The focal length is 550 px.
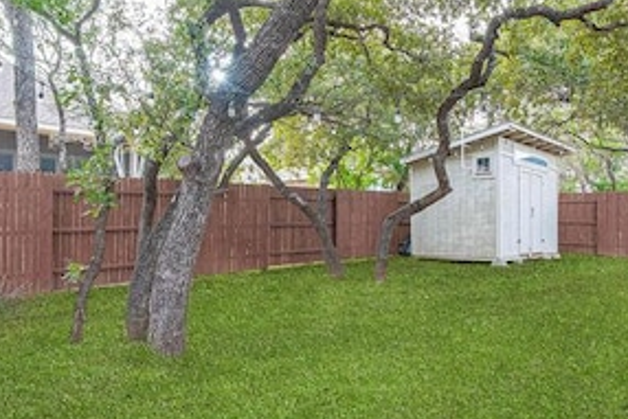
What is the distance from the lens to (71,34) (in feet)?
15.0

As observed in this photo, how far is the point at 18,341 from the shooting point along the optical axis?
4.80m

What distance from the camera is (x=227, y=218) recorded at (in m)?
9.51

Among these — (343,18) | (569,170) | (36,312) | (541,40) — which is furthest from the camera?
(569,170)

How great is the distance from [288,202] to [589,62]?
562cm

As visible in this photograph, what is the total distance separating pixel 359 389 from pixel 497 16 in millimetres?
5257

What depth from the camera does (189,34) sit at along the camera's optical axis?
4474 mm

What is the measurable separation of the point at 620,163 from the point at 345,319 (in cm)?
2388

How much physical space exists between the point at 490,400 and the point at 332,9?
19.5ft

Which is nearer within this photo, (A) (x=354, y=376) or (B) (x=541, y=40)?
(A) (x=354, y=376)

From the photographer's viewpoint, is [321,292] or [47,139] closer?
[321,292]

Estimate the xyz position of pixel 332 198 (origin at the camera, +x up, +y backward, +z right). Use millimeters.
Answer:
(209, -11195, 476)

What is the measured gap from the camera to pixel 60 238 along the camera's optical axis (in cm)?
783

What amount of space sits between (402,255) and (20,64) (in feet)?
26.6

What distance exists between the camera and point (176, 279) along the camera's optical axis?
4.28 meters

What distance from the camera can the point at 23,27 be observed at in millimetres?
10065

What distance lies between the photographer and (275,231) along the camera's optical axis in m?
10.2

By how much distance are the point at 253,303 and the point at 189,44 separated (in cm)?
303

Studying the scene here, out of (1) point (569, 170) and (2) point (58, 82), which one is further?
(1) point (569, 170)

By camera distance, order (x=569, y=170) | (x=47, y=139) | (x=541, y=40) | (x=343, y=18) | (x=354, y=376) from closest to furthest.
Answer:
(x=354, y=376)
(x=343, y=18)
(x=541, y=40)
(x=47, y=139)
(x=569, y=170)

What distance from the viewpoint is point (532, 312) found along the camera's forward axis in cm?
543

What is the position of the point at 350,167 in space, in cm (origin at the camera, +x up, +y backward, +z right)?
(105, -1415, 105)

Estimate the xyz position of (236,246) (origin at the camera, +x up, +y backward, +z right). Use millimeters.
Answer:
(-646, -9624, -1225)
